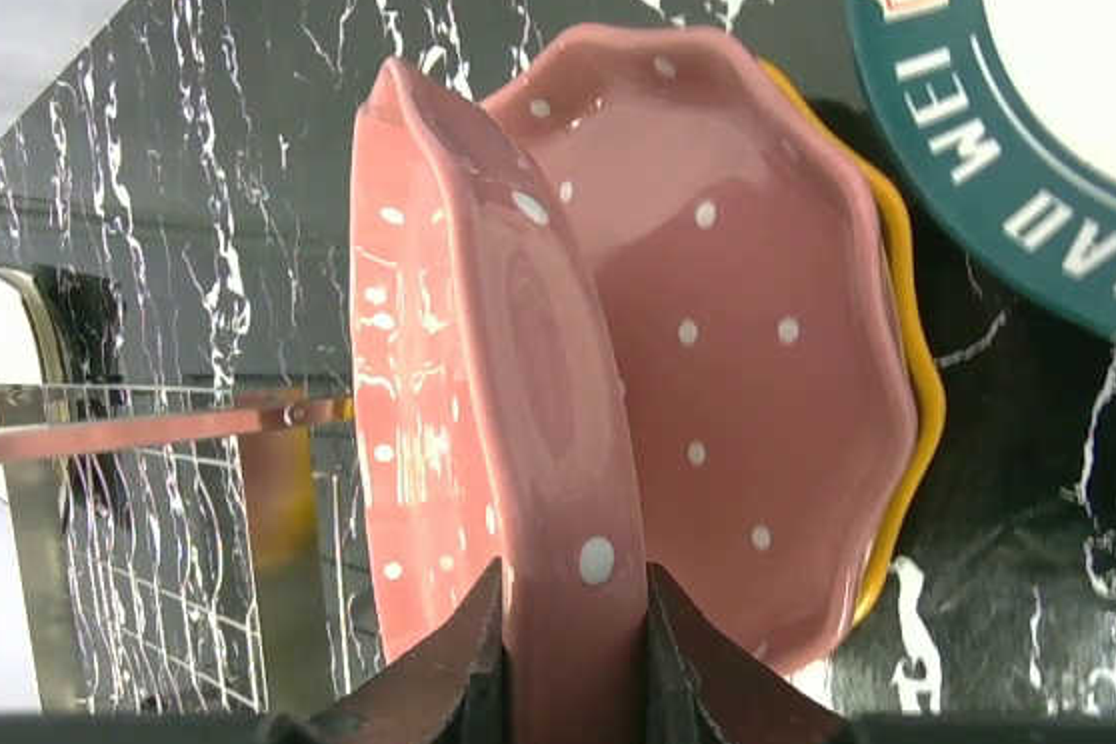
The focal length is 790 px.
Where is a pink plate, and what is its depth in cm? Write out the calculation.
Pixel: (727, 229)
Opposite edges: (634, 31), (849, 619)
Size in pixels = √((849 − 634)² + (619 − 31)²) = 626 px
Actual size ≈ 15.1 cm
Distance = focal length × actual size / size in pixels = 790 × 15.1 / 626 = 19.1 cm
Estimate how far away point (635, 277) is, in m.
0.22
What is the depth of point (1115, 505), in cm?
18.0
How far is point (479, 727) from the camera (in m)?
0.09
